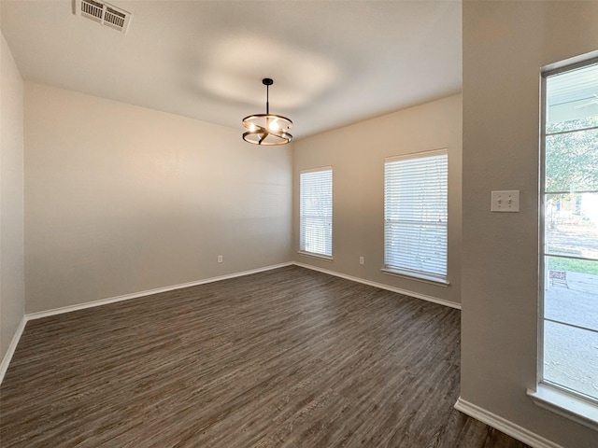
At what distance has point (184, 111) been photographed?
12.5ft

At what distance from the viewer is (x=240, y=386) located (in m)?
1.81

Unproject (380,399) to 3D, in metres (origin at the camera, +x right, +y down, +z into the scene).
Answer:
(0.56, 1.20, 1.69)

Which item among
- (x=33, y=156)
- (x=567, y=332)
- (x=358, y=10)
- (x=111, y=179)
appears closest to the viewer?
(x=567, y=332)

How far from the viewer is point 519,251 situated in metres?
1.37

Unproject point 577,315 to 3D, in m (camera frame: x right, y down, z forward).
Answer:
(1.47, 0.48, 1.30)

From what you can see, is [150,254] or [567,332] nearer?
[567,332]

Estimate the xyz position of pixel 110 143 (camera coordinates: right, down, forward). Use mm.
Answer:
(-2589, -1111, 3398)

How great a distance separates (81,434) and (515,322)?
2559 millimetres

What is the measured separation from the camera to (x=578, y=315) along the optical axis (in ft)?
4.26

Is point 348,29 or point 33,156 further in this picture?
point 33,156

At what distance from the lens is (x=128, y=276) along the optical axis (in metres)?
3.58

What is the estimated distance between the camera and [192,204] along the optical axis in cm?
417

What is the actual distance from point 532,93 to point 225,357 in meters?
2.79

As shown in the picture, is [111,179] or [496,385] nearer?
[496,385]

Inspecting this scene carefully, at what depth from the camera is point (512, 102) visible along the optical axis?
1378 millimetres

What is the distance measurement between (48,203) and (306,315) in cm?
340

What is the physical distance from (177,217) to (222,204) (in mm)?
806

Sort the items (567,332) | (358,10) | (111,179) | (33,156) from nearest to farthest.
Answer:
(567,332)
(358,10)
(33,156)
(111,179)

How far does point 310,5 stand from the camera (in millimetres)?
1790

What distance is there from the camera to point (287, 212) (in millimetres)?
5520

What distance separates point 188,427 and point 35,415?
3.29ft

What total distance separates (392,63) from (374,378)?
9.47 feet
